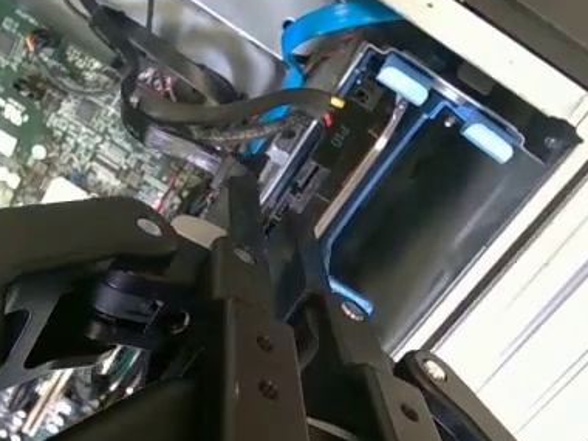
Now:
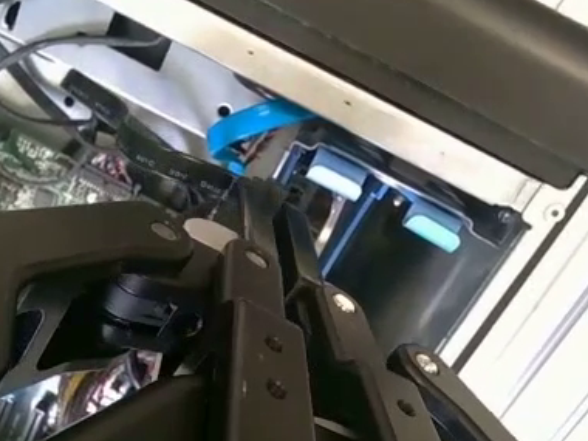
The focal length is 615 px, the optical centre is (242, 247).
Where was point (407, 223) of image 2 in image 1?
[465, 131]
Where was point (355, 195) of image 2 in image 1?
[419, 100]
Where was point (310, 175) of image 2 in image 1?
[380, 77]
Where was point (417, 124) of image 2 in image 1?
[492, 32]
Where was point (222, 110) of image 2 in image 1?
[286, 24]
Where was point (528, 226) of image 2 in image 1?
[580, 140]
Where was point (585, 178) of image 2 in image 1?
out of view
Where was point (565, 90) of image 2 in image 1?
out of view
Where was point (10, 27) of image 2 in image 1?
out of view
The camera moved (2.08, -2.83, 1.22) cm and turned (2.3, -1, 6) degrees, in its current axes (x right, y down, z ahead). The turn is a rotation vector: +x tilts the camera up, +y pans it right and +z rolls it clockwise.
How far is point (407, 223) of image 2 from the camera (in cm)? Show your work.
Match in image 1: (465, 131)
Lens distortion: small
Corrected for the turn = (465, 131) rotated by (-2.3, 1, -6) degrees = (463, 133)
Shift in y = 133 - 223 = -90 px
Pixels from centre = 133 - 247 = -114 px
Depth = (focal length * move down - pixels from centre * move ahead) / shift = (615 * (-2.83) - (-114) * 1.22) / (-90) = (-1740.45 - (-139.08)) / (-90) = -1601.37 / (-90) = 17.8 cm
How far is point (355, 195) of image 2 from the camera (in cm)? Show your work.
Match in image 1: (419, 100)
Lens distortion: small
Corrected for the turn = (419, 100) rotated by (-2.3, 1, -6) degrees = (414, 107)
Shift in y = 107 - 195 = -88 px
Pixels from centre = 107 - 247 = -140 px
Depth = (focal length * move down - pixels from centre * move ahead) / shift = (615 * (-2.83) - (-140) * 1.22) / (-88) = (-1740.45 - (-170.8)) / (-88) = -1569.65 / (-88) = 17.8 cm
